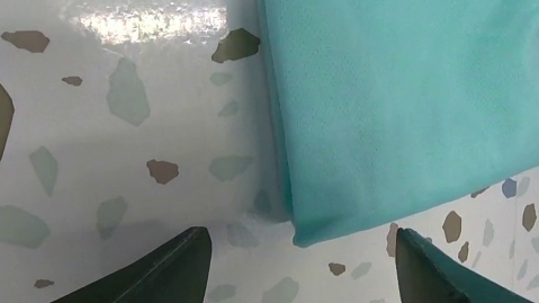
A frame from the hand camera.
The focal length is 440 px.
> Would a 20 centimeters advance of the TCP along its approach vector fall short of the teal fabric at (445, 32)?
No.
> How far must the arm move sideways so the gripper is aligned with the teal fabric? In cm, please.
right by 6.0
